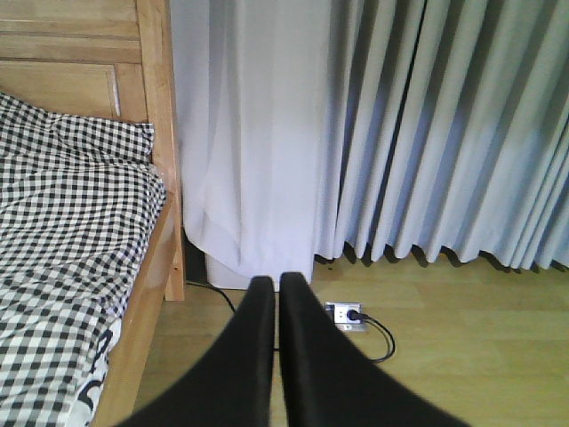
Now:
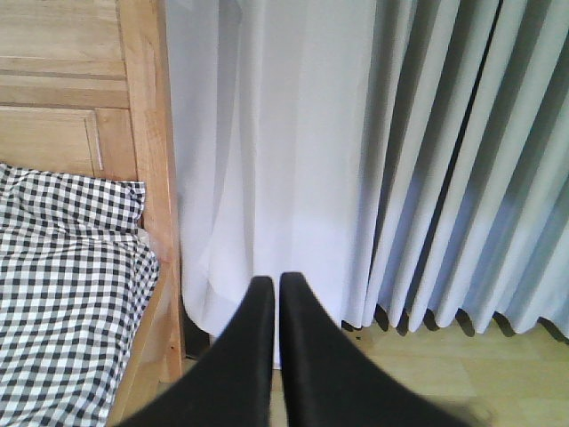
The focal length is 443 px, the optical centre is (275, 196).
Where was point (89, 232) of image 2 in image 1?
[111, 161]
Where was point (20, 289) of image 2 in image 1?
[67, 192]
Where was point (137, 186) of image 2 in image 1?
[147, 127]
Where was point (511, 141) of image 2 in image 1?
[447, 95]
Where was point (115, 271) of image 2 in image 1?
[135, 183]
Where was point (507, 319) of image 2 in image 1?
[454, 252]
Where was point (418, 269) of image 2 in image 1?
[378, 208]
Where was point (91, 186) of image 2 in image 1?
[111, 126]
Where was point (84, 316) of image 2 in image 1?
[116, 209]
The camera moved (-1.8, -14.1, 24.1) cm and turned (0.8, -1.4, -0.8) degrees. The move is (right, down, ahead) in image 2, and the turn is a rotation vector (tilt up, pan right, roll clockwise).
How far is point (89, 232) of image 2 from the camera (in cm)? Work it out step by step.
Same point in image 1: (111, 161)
Lens distortion: small
Corrected for the turn = (111, 161) rotated by (-0.8, 1.4, 0.8) degrees = (124, 165)
Shift in y = 165 - 232 = -67 px
Pixels from centre = 165 - 196 = -31 px
Depth = (focal length · move down - pixels from centre · move ahead) / shift = (443 · (-14.1) - (-31) · 24.1) / (-67) = (-6246.3 - (-747.1)) / (-67) = -5499.2 / (-67) = 82.1 cm
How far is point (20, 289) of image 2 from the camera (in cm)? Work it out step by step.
Same point in image 1: (67, 192)
Lens distortion: small
Corrected for the turn = (67, 192) rotated by (-0.8, 1.4, 0.8) degrees = (80, 195)
Shift in y = 195 - 289 = -94 px
Pixels from centre = 195 - 196 = -1 px
Depth = (focal length · move down - pixels from centre · move ahead) / shift = (443 · (-14.1) - (-1) · 24.1) / (-94) = (-6246.3 - (-24.1)) / (-94) = -6222.2 / (-94) = 66.2 cm
